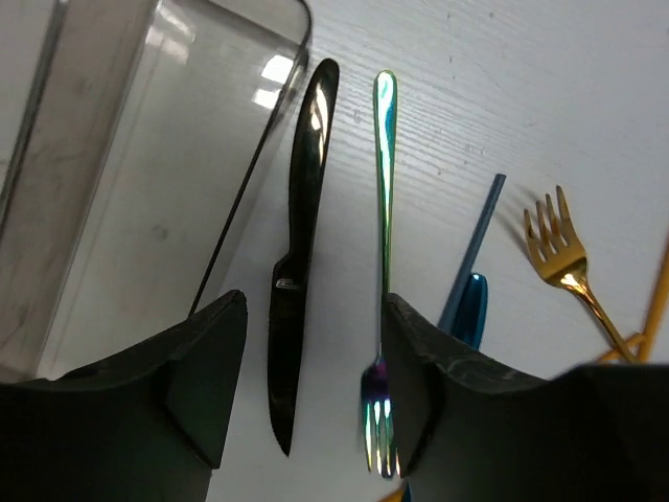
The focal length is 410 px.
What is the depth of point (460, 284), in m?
0.220
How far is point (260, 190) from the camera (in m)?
0.207
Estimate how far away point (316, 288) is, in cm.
22.0
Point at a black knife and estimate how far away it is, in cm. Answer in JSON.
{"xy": [298, 261], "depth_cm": 21.3}
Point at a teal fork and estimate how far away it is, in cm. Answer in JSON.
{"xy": [384, 241], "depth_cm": 21.4}
